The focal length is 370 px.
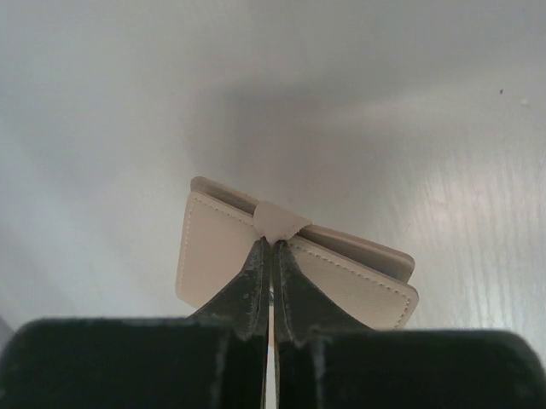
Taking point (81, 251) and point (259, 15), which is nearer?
point (259, 15)

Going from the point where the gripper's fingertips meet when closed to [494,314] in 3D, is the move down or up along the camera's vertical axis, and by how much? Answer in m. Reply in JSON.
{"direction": "down", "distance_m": 0.042}

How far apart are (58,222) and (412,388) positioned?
356 millimetres

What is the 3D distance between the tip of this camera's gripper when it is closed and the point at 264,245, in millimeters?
17

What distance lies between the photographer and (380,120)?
0.162m

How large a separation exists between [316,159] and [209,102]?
6.4cm

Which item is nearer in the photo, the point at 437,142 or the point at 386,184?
the point at 437,142

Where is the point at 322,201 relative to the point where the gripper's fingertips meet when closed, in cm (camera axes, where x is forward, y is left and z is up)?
(4.8, -2.7, 1.9)

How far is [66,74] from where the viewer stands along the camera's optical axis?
0.223 m

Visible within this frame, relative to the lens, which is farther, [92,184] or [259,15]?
[92,184]

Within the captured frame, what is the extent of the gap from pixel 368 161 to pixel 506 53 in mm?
68

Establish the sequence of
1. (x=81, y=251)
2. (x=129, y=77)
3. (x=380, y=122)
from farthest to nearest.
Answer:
(x=81, y=251)
(x=129, y=77)
(x=380, y=122)

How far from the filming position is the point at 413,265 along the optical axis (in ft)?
0.474

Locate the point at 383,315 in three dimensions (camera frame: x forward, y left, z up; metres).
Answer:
(0.145, -0.044, -0.044)

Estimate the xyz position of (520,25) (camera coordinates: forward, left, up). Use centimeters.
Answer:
(12.4, -8.5, 6.2)

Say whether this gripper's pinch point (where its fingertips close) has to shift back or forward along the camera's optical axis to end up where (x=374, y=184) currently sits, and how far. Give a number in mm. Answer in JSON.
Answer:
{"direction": "forward", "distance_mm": 30}

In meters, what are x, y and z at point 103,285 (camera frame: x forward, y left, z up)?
(0.354, 0.163, -0.078)

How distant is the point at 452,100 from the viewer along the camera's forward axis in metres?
0.146

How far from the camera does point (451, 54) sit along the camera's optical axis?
137mm

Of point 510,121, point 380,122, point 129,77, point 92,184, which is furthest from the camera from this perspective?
point 92,184

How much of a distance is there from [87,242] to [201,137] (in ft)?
0.597

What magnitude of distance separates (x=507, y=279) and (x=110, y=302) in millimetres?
342

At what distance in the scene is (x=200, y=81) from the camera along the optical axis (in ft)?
0.617

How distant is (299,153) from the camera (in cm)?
18.8

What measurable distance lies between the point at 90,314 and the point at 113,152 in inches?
9.59

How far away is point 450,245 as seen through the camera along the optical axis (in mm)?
182

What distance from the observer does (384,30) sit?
14.2 cm
